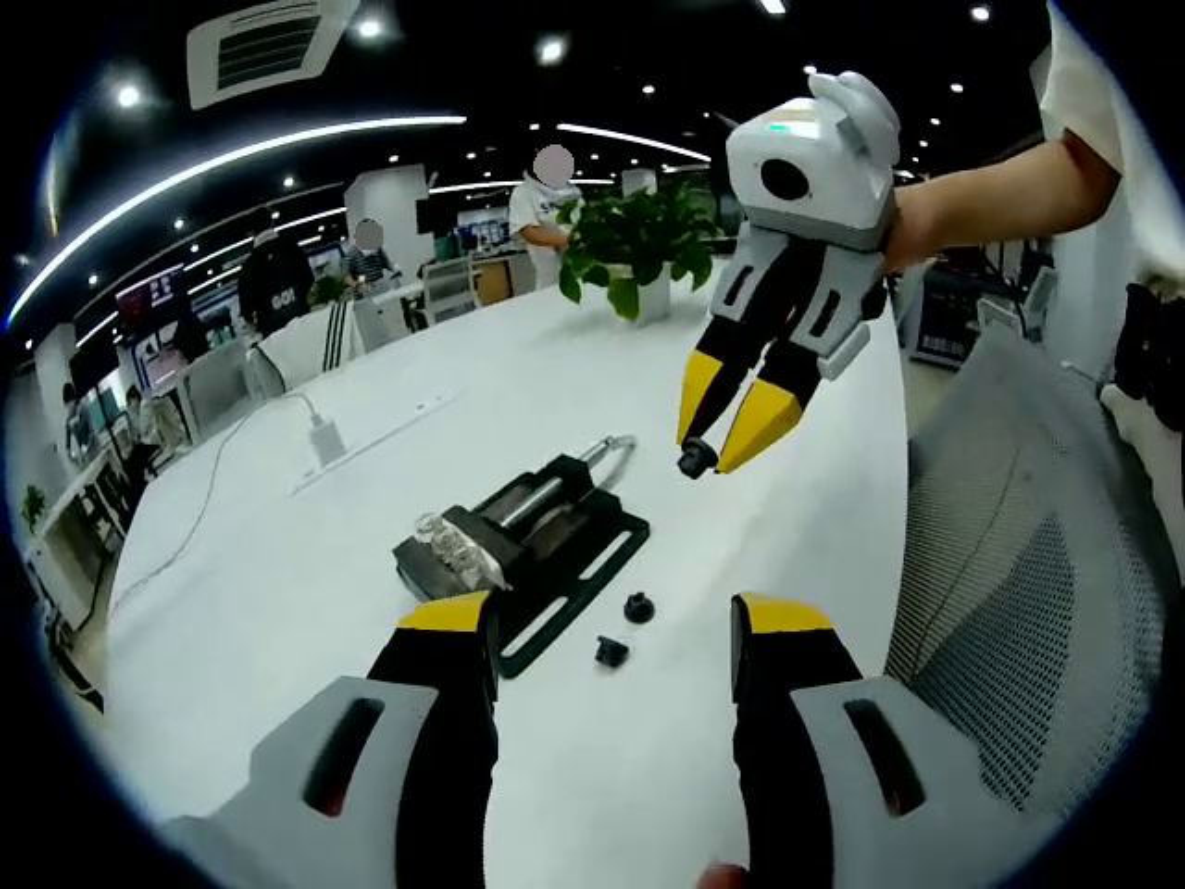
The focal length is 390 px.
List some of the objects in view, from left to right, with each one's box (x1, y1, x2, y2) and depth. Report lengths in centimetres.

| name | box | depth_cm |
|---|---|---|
| green potted plant | [307, 274, 346, 307] | 259.8 |
| gray mesh office chair | [422, 257, 478, 324] | 295.4 |
| green potted plant | [557, 185, 718, 322] | 68.6 |

